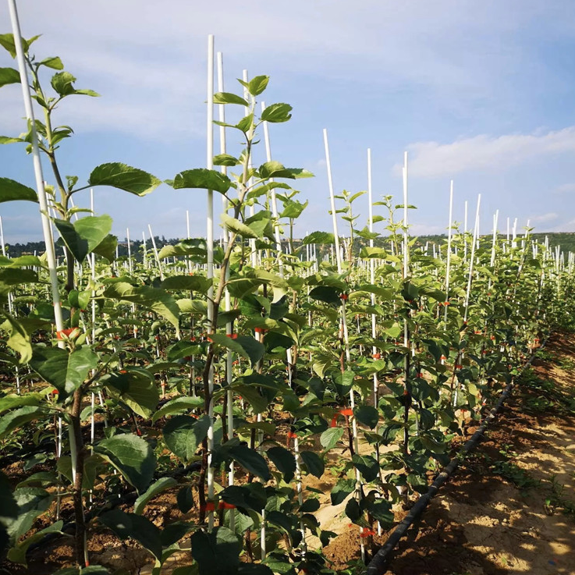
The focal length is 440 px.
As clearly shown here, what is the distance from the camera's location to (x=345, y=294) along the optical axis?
9.07 ft

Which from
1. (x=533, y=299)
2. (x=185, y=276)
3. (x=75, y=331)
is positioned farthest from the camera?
(x=533, y=299)

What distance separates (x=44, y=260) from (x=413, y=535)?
359 cm

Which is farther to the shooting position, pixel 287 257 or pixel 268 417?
pixel 268 417

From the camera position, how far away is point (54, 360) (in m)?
1.16

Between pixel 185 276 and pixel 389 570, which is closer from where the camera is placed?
pixel 185 276

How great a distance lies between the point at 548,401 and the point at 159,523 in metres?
6.18

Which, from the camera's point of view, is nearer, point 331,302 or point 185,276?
point 185,276

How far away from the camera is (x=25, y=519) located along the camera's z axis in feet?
4.19

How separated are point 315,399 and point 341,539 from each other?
1.73 metres

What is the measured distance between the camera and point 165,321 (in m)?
6.90

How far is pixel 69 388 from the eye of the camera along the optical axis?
1085mm

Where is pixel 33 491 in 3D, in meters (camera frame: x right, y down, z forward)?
(-0.80, 0.64, 1.37)

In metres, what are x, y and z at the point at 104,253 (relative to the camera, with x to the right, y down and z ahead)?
(-0.64, -0.12, 1.51)

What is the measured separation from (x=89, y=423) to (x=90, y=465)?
17.7ft

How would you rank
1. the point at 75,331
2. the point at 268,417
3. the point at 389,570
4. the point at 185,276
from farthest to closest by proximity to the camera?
the point at 268,417
the point at 389,570
the point at 185,276
the point at 75,331

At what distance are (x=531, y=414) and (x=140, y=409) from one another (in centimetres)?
657

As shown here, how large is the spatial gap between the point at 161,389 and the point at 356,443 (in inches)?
168

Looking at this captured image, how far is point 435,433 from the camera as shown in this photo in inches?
151

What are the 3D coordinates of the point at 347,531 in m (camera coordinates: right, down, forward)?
(0.50, 2.04, 3.66)

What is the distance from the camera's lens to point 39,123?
56.9 inches

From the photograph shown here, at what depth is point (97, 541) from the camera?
12.4ft

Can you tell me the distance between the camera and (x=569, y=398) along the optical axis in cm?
719
